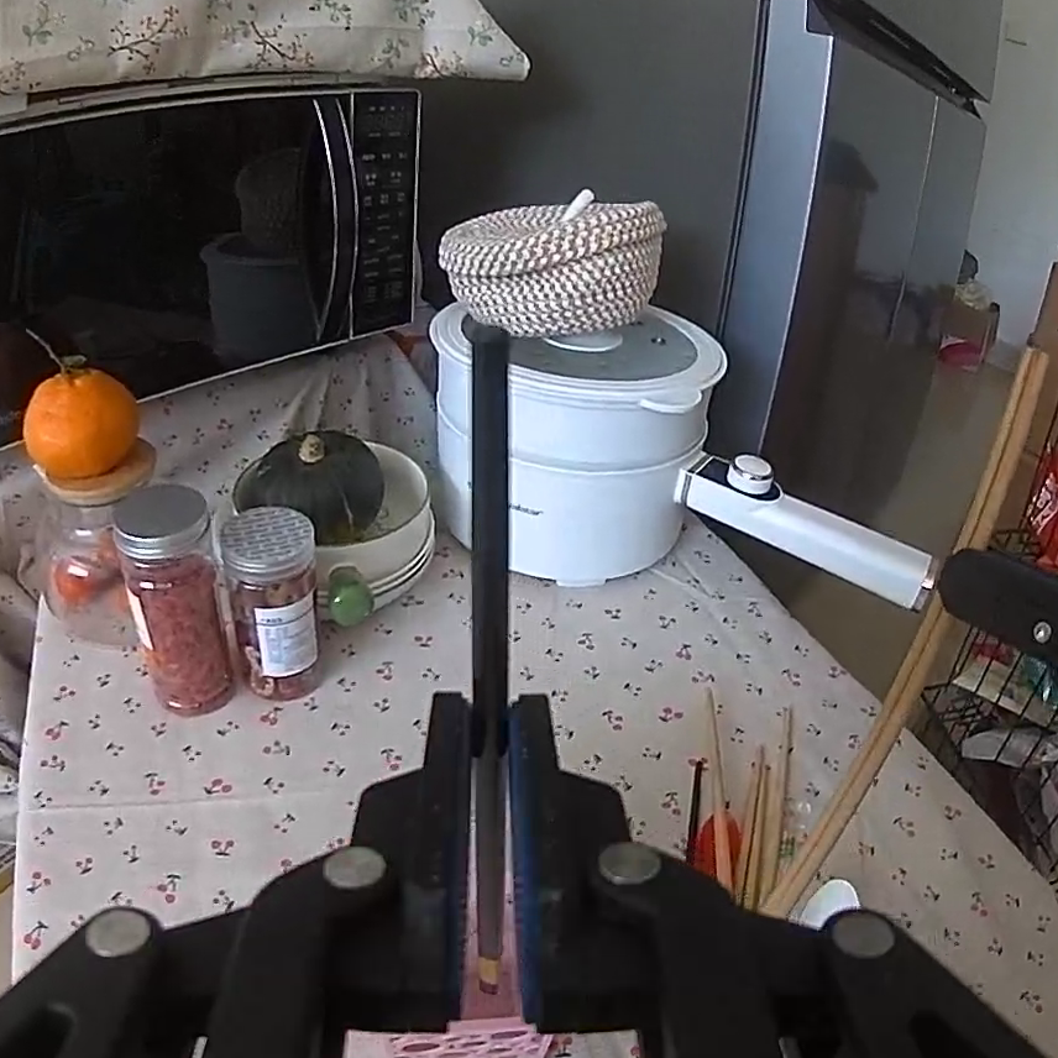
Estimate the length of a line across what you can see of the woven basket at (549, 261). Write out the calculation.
Actual span ≈ 15.7 cm
Edge pixels: (447, 276), (658, 264)
Span in the image = √((658 − 447)² + (276 − 264)²) = 211 px
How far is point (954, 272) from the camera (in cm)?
110.7
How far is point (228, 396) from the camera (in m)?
0.669
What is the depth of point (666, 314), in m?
0.641
